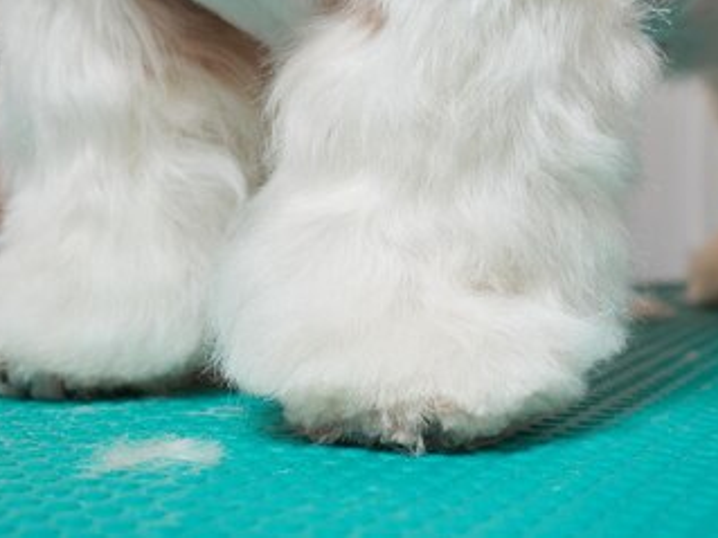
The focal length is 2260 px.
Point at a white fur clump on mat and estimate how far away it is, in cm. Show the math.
Location: (158, 453)
Endpoints: (93, 460), (223, 449)
Apparent span = sqrt((223 - 93)^2 + (460 - 449)^2) = 130 px
Actual span ≈ 2.8 cm
Distance from the camera = focal length * actual span / apparent span = 2260 * 2.8 / 130 = 48.7 cm
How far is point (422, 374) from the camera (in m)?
0.474
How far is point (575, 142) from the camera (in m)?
0.501
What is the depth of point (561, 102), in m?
0.500
